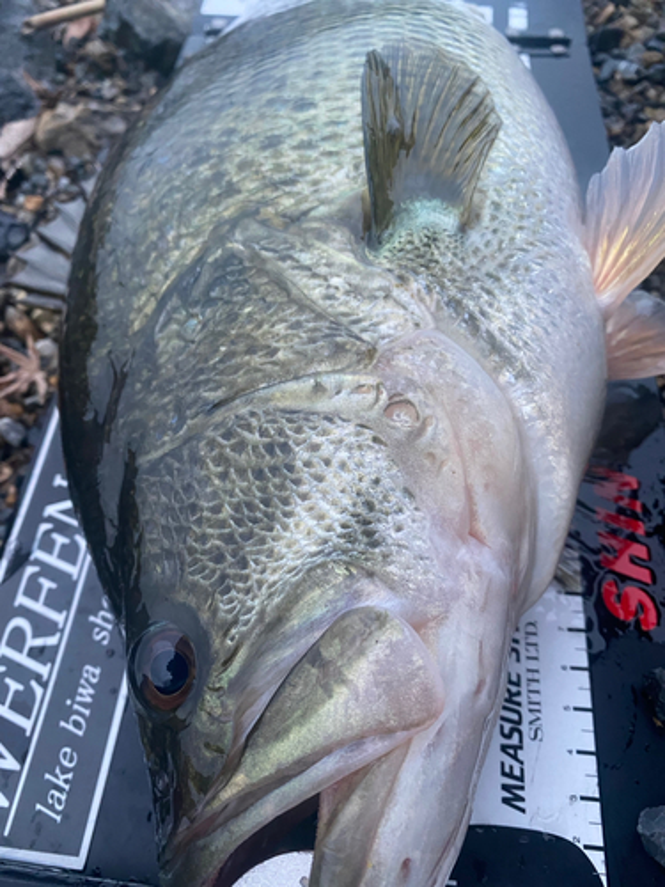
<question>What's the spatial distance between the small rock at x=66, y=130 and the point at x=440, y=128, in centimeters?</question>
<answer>Approx. 22.0 centimeters.</answer>
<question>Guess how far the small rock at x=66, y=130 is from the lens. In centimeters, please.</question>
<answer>Approx. 38.4 centimeters.</answer>
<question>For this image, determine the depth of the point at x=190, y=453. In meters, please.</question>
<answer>Approx. 0.183 meters.</answer>
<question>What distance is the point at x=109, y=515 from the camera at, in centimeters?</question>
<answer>Approx. 19.5 centimeters.</answer>
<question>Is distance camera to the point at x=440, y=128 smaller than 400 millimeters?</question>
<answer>Yes.</answer>
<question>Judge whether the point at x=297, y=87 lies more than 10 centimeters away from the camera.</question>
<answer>Yes.</answer>
